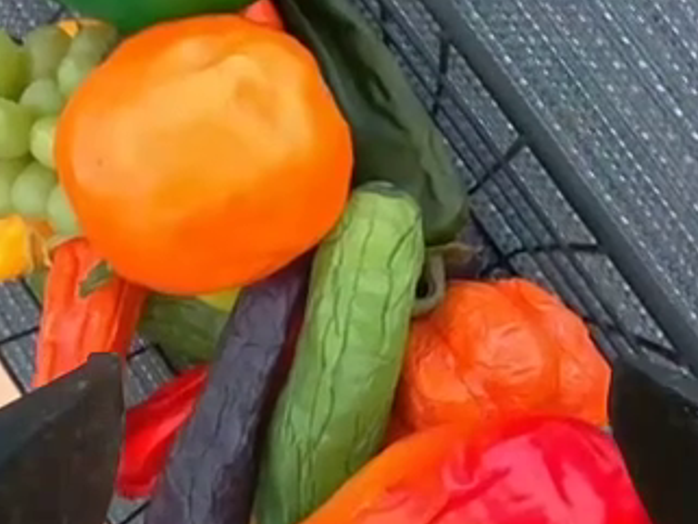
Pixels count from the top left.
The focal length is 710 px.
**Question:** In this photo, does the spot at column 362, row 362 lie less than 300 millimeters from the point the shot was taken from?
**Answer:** yes

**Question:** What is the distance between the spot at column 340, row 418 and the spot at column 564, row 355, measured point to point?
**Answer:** The distance of the spot at column 340, row 418 from the spot at column 564, row 355 is about 70 millimeters.

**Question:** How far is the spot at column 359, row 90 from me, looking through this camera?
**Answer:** The image puts the spot at column 359, row 90 at a depth of 227 millimeters.

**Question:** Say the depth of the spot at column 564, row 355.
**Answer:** Looking through the camera, the spot at column 564, row 355 is about 214 millimeters away.

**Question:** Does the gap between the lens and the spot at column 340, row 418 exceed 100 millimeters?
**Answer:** yes

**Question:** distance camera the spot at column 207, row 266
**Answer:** The scene depth at the spot at column 207, row 266 is 172 millimeters.

